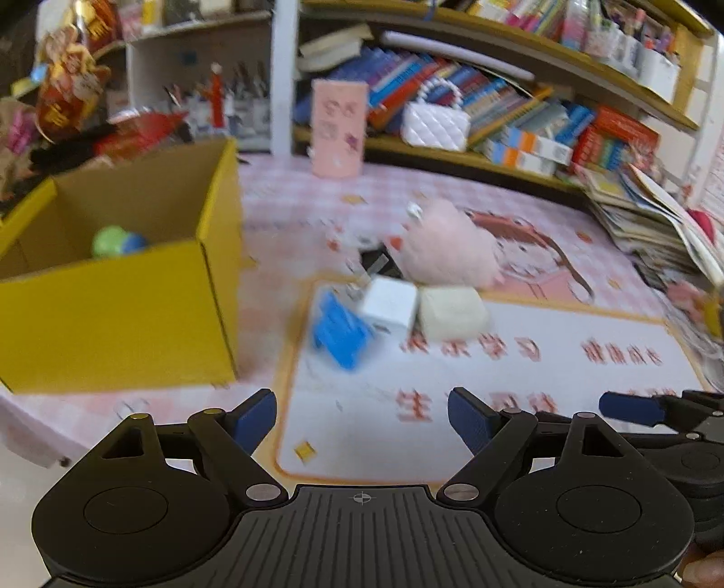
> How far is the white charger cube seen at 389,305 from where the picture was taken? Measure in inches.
Looks like 10.6 in.
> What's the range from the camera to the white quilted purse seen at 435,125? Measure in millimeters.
Depth: 559 mm.
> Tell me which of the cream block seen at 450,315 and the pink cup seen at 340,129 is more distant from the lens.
The pink cup is more distant.
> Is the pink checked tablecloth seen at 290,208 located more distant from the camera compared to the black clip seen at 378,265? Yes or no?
Yes.
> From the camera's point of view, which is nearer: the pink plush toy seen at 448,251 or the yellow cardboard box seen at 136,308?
That would be the yellow cardboard box.
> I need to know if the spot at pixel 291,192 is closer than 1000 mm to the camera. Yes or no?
Yes.
